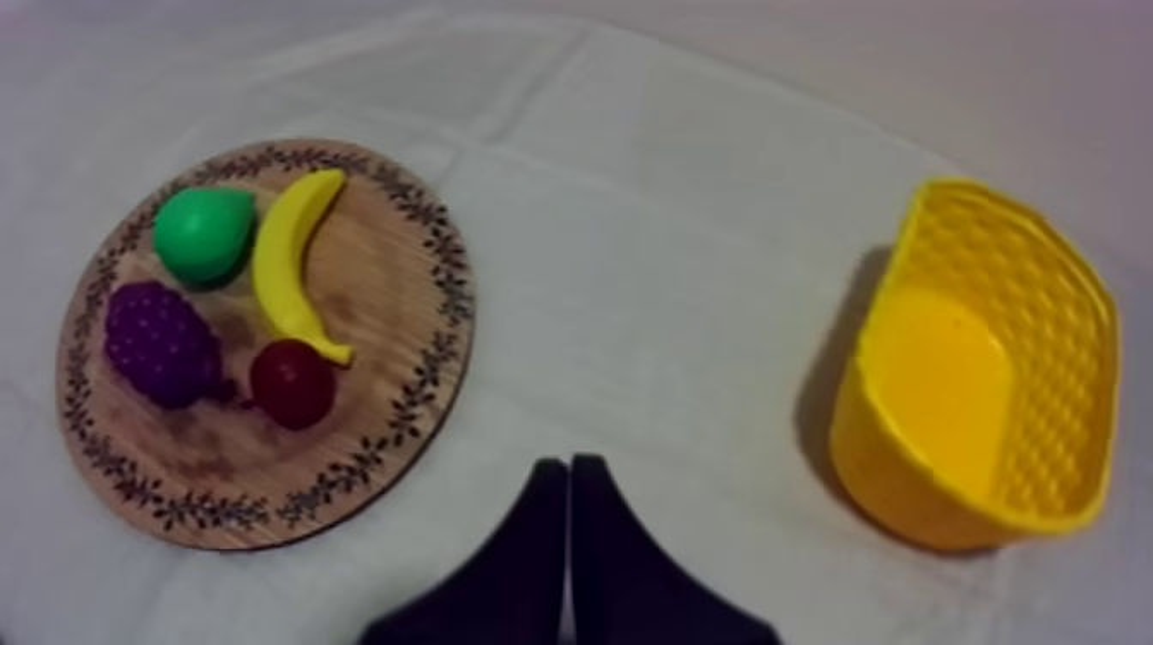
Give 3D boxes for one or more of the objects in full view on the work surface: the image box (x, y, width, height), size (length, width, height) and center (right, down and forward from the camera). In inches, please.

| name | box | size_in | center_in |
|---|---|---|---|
| yellow plastic basket | [830, 180, 290, 371] | [8.8, 6.8, 4.1] | [9.6, 1.2, 14.2] |

